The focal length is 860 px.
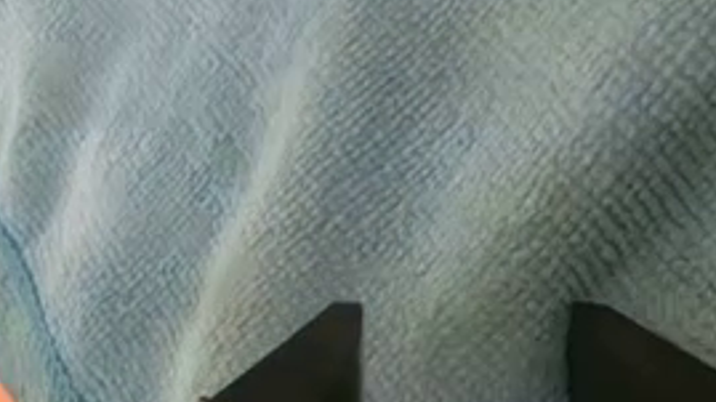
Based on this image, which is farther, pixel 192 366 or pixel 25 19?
pixel 25 19

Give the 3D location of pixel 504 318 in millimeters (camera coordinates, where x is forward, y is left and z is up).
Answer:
(110, -19, -15)

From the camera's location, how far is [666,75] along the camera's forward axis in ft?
0.34

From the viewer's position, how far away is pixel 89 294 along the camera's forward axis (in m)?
0.15

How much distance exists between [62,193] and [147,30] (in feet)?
0.12

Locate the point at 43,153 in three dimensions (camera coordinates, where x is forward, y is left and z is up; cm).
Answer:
(17.3, 6.2, 1.0)

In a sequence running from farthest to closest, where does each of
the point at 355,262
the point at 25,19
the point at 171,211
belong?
the point at 25,19, the point at 171,211, the point at 355,262

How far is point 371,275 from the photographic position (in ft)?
0.40

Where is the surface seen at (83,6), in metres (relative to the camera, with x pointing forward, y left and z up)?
(0.176, 0.056, 0.040)

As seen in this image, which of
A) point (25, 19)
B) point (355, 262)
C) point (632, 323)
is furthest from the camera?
point (25, 19)

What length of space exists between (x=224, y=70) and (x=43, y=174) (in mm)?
48

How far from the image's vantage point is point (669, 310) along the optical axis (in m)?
0.10

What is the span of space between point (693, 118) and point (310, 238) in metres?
0.06

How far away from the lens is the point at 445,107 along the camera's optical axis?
0.12m

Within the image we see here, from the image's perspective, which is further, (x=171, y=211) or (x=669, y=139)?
(x=171, y=211)

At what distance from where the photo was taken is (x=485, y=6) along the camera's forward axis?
124mm

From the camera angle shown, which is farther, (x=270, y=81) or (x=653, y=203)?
(x=270, y=81)

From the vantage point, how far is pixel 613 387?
0.287 ft

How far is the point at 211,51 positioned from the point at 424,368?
71mm

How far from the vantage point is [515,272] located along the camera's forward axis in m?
0.11

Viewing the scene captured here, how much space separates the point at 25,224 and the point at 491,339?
104 mm

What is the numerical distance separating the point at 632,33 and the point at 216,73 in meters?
0.07

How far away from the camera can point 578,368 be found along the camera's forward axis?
0.10 m
